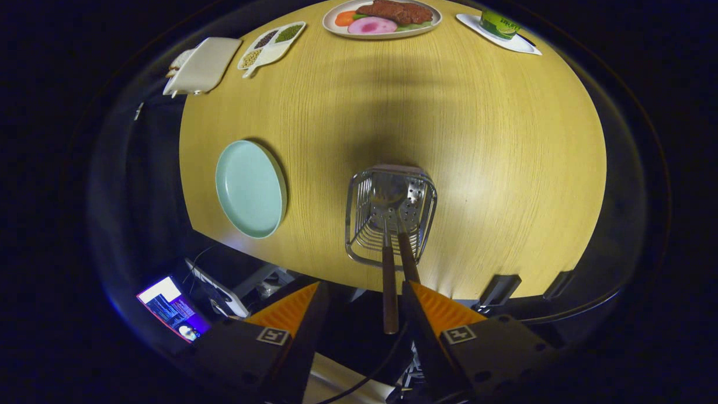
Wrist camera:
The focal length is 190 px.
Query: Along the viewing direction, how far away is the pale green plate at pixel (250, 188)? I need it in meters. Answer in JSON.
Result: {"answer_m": 0.333}
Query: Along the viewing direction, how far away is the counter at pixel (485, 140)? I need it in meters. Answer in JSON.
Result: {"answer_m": 0.194}
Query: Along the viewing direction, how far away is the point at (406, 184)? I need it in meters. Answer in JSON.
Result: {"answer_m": 0.231}
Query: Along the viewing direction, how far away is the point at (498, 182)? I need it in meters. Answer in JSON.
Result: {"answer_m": 0.204}
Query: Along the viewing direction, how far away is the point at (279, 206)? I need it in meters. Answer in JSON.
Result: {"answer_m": 0.319}
